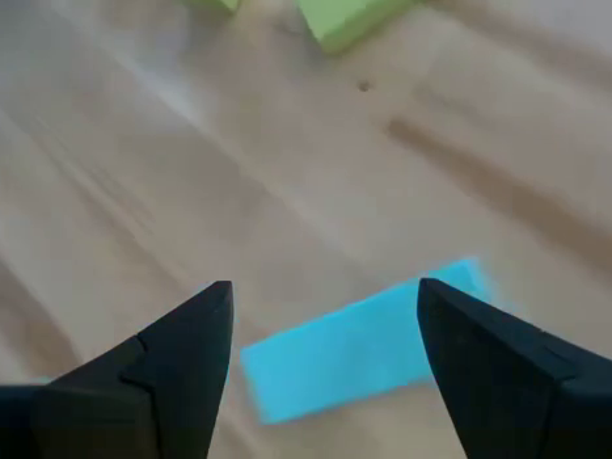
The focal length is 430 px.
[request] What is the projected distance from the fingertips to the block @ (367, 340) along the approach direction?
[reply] Roughly 2.2 cm.
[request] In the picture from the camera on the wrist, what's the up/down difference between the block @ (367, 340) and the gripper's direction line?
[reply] 2.9 cm down.
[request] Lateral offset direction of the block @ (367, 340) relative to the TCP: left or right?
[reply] right
